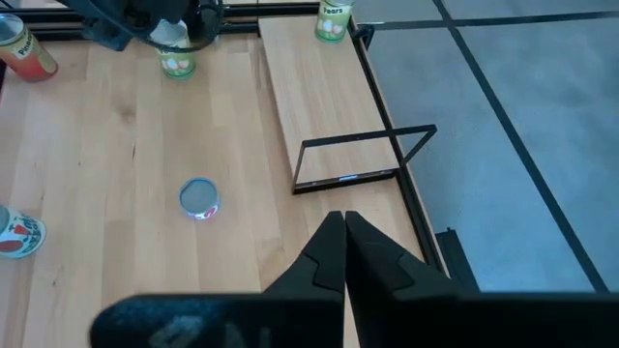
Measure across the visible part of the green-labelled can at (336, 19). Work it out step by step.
Physical size ≈ 6.4 cm
Edges: (317, 16), (347, 22)
Size in the image = √((347 − 317)² + (22 − 16)²) = 31 px
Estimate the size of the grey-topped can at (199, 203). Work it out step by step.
Physical size ≈ 7.1 cm
Edges: (199, 178), (199, 218)
Size in the image = 218 − 178 = 40 px
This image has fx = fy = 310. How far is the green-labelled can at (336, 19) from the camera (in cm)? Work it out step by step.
Distance from the camera = focal length × physical size / size in the image = 310 × 6.4 / 31 = 64.0 cm
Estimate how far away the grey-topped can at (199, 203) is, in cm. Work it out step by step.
Distance from the camera = focal length × physical size / size in the image = 310 × 7.1 / 40 = 55.0 cm
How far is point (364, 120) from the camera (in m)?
0.612
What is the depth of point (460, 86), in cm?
194.3
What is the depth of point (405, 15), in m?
2.187
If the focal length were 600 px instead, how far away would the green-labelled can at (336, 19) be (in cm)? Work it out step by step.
Distance from the camera = focal length × physical size / size in the image = 600 × 6.4 / 31 = 123.9 cm
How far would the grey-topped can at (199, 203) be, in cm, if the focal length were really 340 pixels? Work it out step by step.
Distance from the camera = focal length × physical size / size in the image = 340 × 7.1 / 40 = 60.4 cm
